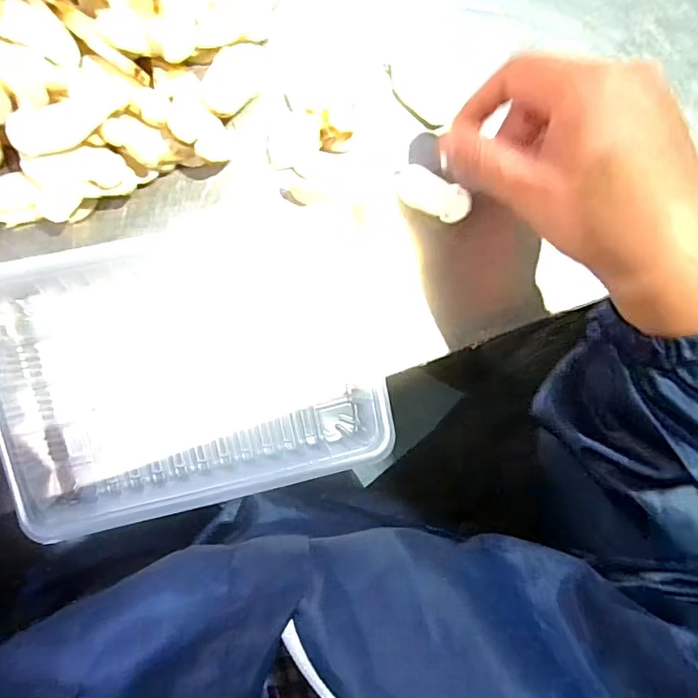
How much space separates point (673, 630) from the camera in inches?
6.96

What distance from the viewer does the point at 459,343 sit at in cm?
33.1

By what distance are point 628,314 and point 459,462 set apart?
334mm

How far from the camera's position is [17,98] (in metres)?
0.247

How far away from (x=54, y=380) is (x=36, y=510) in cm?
7.3

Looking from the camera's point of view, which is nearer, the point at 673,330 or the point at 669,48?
the point at 673,330

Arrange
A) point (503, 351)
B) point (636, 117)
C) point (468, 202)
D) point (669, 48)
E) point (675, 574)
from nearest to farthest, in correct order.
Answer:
point (636, 117)
point (675, 574)
point (468, 202)
point (669, 48)
point (503, 351)

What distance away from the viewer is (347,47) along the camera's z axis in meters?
0.318

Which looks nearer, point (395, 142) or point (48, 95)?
point (48, 95)

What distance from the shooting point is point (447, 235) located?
32.5 cm

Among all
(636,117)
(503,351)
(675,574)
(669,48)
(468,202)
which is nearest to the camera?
(636,117)

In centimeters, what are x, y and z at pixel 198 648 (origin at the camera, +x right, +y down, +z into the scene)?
(-5.4, 10.9, 16.7)

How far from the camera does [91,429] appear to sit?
0.910 feet

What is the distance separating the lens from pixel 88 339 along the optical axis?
280mm

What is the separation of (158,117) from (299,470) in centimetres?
20.4

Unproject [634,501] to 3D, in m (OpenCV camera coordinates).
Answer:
(0.142, 0.079, 0.265)

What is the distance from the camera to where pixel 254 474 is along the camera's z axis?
28.4 cm

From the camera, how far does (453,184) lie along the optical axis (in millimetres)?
322

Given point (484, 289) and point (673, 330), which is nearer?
point (673, 330)

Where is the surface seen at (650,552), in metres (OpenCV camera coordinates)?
(0.156, 0.108, 0.271)

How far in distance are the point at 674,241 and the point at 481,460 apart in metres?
0.360

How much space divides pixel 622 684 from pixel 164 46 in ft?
1.133

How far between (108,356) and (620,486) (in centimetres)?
28.5
